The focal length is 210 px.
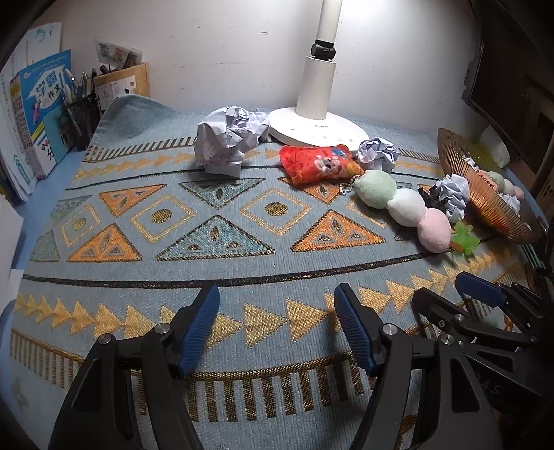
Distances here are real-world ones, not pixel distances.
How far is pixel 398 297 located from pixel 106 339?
0.585ft

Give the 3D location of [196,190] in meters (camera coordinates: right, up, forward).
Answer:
(-0.073, 0.038, 0.186)

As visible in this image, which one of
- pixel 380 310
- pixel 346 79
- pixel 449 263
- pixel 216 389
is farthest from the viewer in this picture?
pixel 346 79

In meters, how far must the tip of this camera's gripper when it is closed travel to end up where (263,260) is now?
0.02

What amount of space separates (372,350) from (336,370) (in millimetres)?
51

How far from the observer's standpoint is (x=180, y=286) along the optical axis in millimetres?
126

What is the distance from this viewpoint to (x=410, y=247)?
167mm

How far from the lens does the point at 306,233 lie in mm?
166

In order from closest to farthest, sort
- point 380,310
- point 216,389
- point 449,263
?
1. point 216,389
2. point 380,310
3. point 449,263

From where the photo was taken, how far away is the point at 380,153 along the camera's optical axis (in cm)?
19.8

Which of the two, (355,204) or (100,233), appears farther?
(355,204)

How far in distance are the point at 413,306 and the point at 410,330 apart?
2.1 centimetres

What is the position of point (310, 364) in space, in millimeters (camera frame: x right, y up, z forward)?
(21, -76, 103)

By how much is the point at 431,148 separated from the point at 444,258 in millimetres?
350

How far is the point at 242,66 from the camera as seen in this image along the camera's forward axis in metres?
0.27

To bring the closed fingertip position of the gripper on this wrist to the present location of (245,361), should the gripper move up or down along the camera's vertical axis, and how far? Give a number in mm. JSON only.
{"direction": "down", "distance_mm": 37}

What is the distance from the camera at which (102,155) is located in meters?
0.22

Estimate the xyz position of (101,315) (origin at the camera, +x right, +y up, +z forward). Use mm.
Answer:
(-118, -57, 101)

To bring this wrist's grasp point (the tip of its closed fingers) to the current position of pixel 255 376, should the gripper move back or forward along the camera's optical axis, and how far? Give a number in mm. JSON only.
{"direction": "back", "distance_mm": 35}

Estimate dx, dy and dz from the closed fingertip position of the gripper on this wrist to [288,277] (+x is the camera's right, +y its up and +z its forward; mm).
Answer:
(10, 4, 9)

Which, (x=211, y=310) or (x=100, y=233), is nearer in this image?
(x=211, y=310)

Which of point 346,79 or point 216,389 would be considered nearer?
point 216,389

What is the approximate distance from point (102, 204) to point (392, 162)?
0.31 meters

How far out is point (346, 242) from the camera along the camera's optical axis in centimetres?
16.4

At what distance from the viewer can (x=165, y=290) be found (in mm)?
122

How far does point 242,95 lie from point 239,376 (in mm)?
384

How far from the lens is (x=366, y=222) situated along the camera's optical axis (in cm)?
18.2
